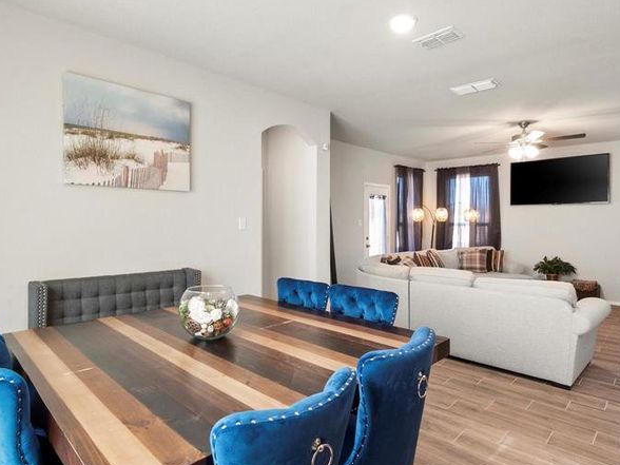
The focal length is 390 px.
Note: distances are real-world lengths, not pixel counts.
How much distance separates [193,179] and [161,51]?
3.60 feet

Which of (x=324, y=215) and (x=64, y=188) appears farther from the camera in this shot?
(x=324, y=215)

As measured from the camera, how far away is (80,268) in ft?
8.91

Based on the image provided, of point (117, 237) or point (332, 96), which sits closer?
point (117, 237)

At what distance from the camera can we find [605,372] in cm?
382

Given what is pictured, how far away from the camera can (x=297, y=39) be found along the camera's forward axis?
2.96 metres

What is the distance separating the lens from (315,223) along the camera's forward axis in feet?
15.7

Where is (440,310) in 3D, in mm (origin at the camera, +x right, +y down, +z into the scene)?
(1278, 773, 4024)

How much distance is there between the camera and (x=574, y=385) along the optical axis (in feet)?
11.4

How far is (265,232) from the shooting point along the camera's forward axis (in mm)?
5715

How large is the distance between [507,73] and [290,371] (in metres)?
3.54

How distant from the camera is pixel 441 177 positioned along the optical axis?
343 inches

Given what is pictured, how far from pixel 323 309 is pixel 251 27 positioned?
206 cm

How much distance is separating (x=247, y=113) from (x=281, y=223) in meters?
1.94

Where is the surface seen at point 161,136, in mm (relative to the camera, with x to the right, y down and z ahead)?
(-1250, -806, 3134)

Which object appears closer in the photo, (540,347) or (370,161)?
(540,347)

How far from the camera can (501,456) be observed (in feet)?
7.98

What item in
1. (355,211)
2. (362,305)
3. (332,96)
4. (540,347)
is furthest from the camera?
(355,211)

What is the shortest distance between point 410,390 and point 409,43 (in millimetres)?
2692

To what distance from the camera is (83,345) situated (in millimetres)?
1706

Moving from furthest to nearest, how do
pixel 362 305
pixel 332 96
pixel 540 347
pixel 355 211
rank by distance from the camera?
pixel 355 211 → pixel 332 96 → pixel 540 347 → pixel 362 305

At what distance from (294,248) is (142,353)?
3.66 m

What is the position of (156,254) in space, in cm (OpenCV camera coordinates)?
(-130, 18, 317)
